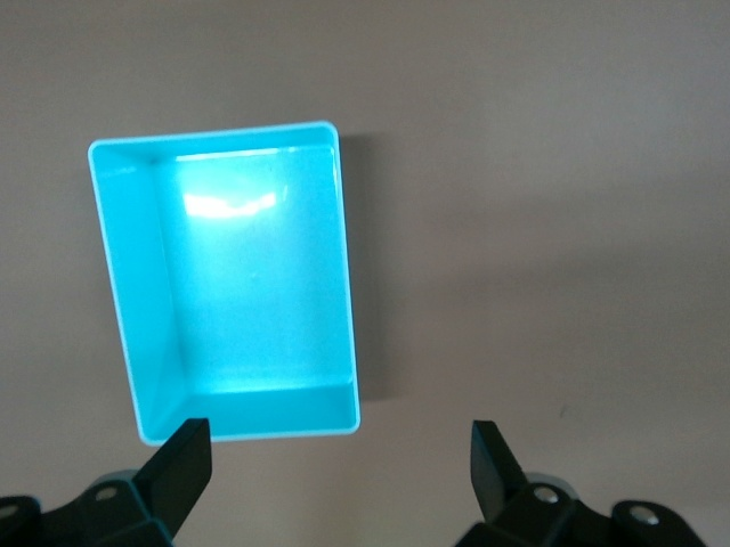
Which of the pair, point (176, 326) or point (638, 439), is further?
point (638, 439)

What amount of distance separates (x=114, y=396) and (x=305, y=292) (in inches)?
11.47

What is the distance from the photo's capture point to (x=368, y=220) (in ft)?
1.752

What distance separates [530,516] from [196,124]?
20.89 inches

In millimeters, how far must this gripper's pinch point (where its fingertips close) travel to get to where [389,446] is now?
461

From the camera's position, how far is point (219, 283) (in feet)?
1.799

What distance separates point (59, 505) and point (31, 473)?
0.194 feet

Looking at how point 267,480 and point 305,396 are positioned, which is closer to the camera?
point 305,396

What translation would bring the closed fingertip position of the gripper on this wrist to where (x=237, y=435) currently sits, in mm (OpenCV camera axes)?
(-132, 109, 315)

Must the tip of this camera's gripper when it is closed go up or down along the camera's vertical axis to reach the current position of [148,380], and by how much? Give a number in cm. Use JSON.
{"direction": "down", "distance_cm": 5.2}

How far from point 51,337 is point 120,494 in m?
0.573

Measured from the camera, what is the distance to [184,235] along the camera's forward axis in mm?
537

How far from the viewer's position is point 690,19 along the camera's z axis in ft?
1.620

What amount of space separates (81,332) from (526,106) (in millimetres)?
613

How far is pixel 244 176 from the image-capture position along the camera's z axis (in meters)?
0.523

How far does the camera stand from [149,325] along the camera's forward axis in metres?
0.504

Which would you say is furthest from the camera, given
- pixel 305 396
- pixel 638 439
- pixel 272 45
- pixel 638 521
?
pixel 638 439

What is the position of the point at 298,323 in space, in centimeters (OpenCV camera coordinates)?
(-8.9, 5.6, 55.8)

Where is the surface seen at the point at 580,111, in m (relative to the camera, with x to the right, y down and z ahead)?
(0.246, -0.195, 0.511)

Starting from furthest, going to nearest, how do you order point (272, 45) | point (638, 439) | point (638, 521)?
point (638, 439) → point (272, 45) → point (638, 521)

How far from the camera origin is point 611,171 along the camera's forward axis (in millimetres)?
525

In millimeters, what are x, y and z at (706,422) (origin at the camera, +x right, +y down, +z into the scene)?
(455, 194, 590)

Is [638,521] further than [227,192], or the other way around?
[227,192]

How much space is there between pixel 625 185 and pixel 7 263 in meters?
0.762

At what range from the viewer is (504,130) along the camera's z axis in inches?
20.28

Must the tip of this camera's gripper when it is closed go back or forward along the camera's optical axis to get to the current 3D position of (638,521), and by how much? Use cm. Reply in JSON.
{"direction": "back", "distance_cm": 7.0}

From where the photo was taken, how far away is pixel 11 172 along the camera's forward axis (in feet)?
1.709
